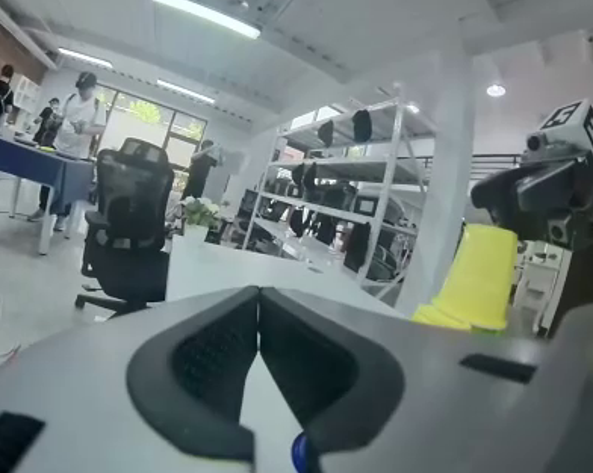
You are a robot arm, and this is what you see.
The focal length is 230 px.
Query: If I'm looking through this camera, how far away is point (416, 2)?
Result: It's 1.2 m away.
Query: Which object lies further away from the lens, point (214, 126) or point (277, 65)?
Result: Point (214, 126), by depth.
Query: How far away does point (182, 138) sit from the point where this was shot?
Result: It's 3.9 m away.
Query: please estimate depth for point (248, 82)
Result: 3.3 m from the camera.
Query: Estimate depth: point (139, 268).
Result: The depth is 1.0 m.
